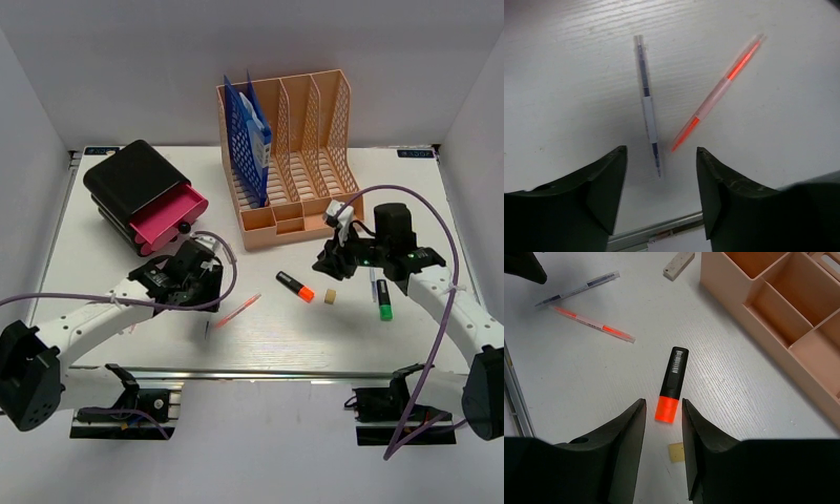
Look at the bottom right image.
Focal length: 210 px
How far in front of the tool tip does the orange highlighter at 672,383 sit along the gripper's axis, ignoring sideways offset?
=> ~91 mm
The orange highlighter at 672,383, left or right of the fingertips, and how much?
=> Right: 6 mm
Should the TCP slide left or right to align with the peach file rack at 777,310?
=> Right
